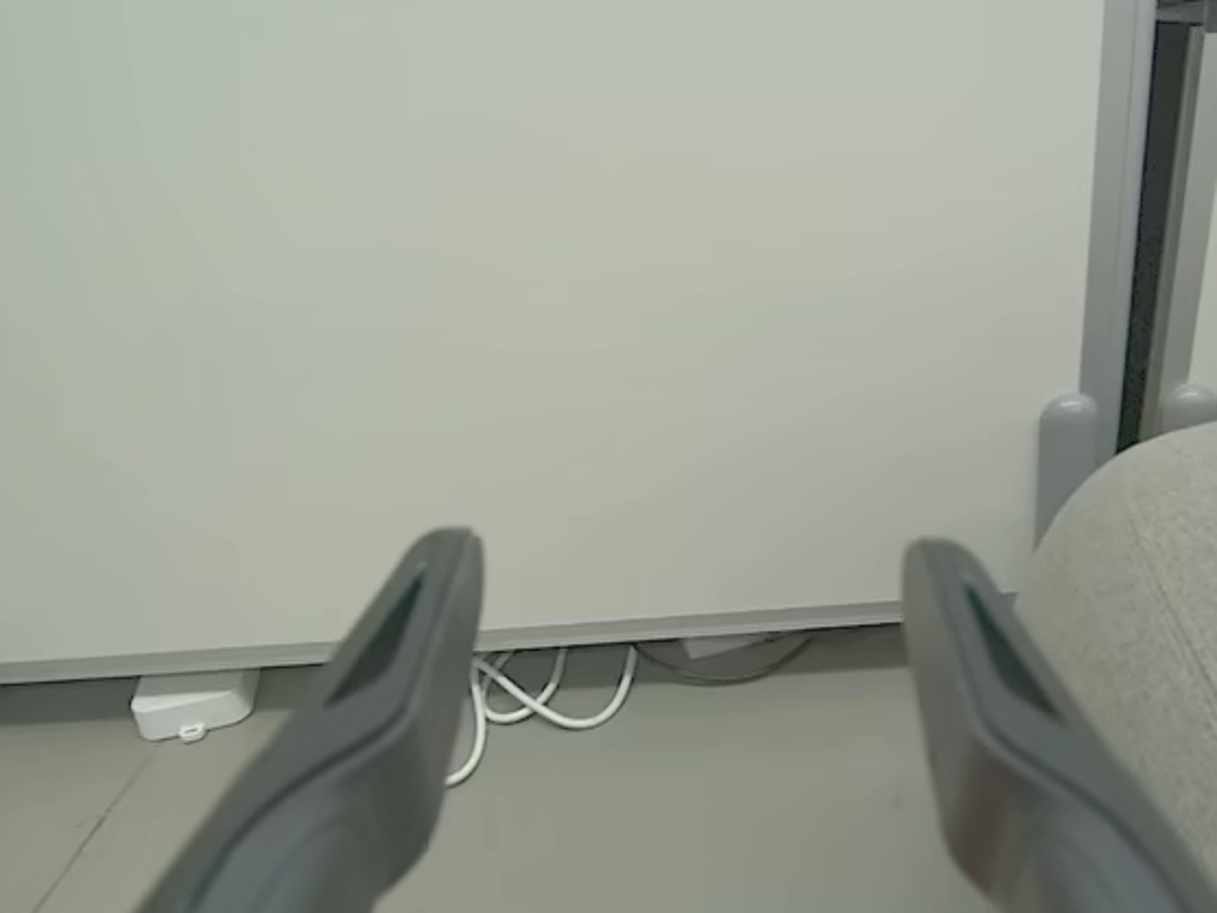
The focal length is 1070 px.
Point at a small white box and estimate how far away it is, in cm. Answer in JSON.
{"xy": [188, 702], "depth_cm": 88.5}
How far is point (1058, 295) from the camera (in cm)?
68.9
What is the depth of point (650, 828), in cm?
74.3
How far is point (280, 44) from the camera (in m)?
0.625
